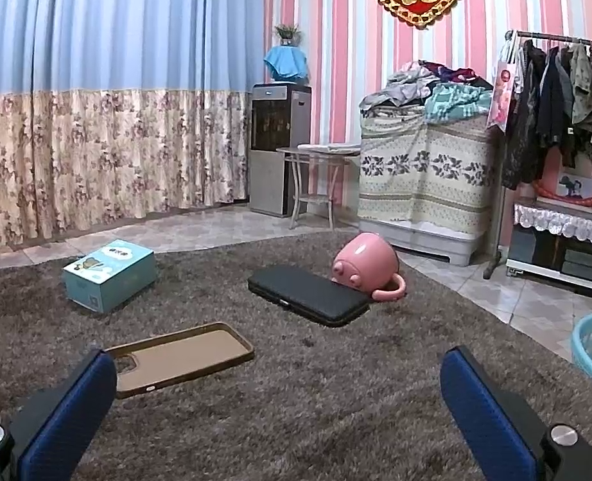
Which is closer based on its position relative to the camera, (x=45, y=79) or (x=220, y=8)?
(x=45, y=79)

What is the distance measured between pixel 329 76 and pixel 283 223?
1.205 meters

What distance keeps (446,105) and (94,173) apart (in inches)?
86.14

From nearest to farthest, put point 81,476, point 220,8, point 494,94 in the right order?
point 81,476, point 494,94, point 220,8

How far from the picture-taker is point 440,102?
197.5 cm

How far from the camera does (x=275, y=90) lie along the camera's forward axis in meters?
2.881

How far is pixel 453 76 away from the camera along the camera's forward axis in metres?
2.146

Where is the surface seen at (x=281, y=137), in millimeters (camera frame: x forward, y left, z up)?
(2964, 106, 790)

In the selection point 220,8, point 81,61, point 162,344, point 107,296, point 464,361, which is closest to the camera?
point 464,361

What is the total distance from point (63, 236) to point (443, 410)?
2.530 metres

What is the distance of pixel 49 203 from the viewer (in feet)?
6.933

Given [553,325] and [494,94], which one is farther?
[494,94]

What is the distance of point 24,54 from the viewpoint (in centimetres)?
173.4

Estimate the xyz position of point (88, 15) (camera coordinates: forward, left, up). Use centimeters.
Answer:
(197.5, 129.7, 143.9)

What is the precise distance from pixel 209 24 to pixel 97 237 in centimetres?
179.6

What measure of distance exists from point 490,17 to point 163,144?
8.012 ft

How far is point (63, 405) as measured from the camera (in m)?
0.072

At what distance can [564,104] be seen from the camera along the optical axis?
1577 millimetres

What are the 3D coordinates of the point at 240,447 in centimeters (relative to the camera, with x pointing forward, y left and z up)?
(26.6, 4.0, -15.5)

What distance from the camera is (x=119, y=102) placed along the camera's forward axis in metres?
2.343

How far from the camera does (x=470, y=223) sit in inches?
81.61

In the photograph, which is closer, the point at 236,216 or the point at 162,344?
the point at 162,344

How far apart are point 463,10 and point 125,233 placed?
8.895 feet
